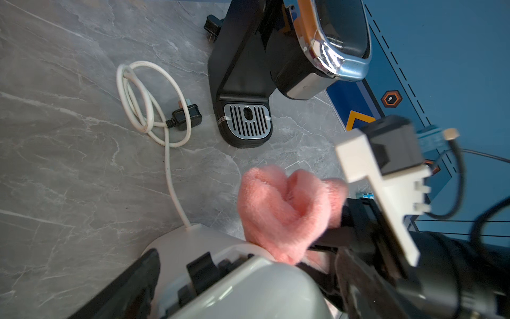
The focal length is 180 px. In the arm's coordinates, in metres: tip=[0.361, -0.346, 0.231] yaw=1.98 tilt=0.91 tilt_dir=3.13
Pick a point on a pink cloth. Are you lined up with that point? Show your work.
Pink cloth: pixel (287, 208)
Where the gripper would land if it went straight down: (249, 257)
Offset right in the picture ≈ 0.051 m
Offset up in the picture ≈ 0.027 m
Picture right, in the arm's axes = (cos(yaw), sin(yaw)) = (cos(1.98), sin(1.98)) = (-0.398, 0.917)
Picture up, in the arm's axes = (-sin(yaw), cos(yaw)) = (-0.917, -0.398)
Move = offset right · picture right + offset up · picture up = 0.051 · (-0.398, 0.917) + 0.027 · (-0.917, -0.398) = (-0.045, 0.036) m
New position = tip + move = (0.361, -0.346) + (-0.045, 0.036) = (0.316, -0.310) m
Length of the move = √((-0.045)² + 0.036²) = 0.058 m
Lined up (within 0.02 m)? 0.058 ≥ 0.02, so no
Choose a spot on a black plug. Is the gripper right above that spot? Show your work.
Black plug: pixel (178, 121)
Where the gripper would land if it went straight down: (249, 257)
Offset right in the picture ≈ -0.034 m
Offset up in the picture ≈ 0.160 m
Picture right, in the arm's axes = (cos(yaw), sin(yaw)) = (cos(1.98), sin(1.98)) = (-0.398, 0.917)
Picture up, in the arm's axes = (-sin(yaw), cos(yaw)) = (-0.917, -0.398)
Move = offset right · picture right + offset up · picture up = -0.034 · (-0.398, 0.917) + 0.160 · (-0.917, -0.398) = (-0.133, -0.095) m
New position = tip + move = (0.361, -0.346) + (-0.133, -0.095) = (0.228, -0.441) m
Length of the move = √((-0.133)² + (-0.095)²) = 0.163 m
Lined up (within 0.02 m)? 0.163 ≥ 0.02, so no
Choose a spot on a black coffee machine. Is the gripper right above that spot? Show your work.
Black coffee machine: pixel (293, 45)
Where the gripper would land if it went straight down: (249, 257)
Offset right in the picture ≈ 0.056 m
Offset up in the picture ≈ 0.181 m
Picture right, in the arm's axes = (cos(yaw), sin(yaw)) = (cos(1.98), sin(1.98)) = (-0.398, 0.917)
Picture up, in the arm's axes = (-sin(yaw), cos(yaw)) = (-0.917, -0.398)
Move = offset right · picture right + offset up · picture up = 0.056 · (-0.398, 0.917) + 0.181 · (-0.917, -0.398) = (-0.188, -0.021) m
New position = tip + move = (0.361, -0.346) + (-0.188, -0.021) = (0.173, -0.367) m
Length of the move = √((-0.188)² + (-0.021)²) = 0.189 m
Lined up (within 0.02 m)? 0.189 ≥ 0.02, so no
